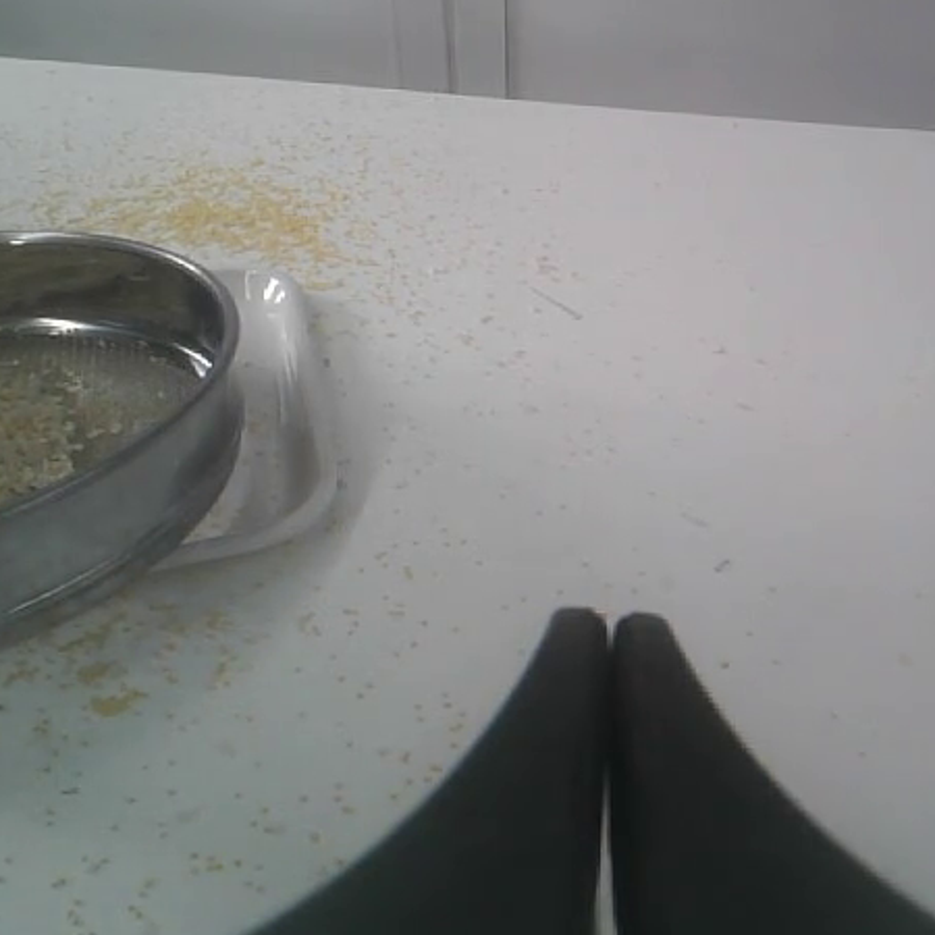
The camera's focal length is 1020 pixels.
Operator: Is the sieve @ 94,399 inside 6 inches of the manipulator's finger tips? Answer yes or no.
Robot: No
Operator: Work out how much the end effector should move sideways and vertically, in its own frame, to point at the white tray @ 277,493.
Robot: 11.9 centimetres left, 8.9 centimetres down
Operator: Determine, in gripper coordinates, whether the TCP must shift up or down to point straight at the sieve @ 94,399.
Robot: Down
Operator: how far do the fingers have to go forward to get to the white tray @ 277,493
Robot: 24.2 centimetres
